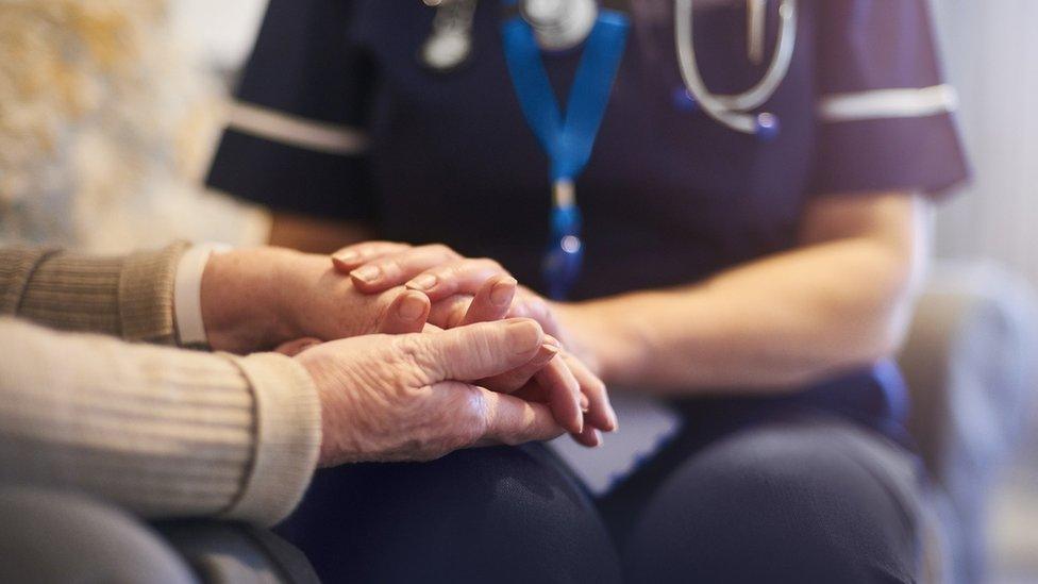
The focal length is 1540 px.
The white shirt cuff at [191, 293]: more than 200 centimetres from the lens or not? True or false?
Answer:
false
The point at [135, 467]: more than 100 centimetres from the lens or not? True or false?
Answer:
false
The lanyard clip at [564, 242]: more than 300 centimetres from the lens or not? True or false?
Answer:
false
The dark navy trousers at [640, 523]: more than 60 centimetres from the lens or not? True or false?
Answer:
true
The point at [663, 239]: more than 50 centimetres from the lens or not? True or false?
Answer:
true
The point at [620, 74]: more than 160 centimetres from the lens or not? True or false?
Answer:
false
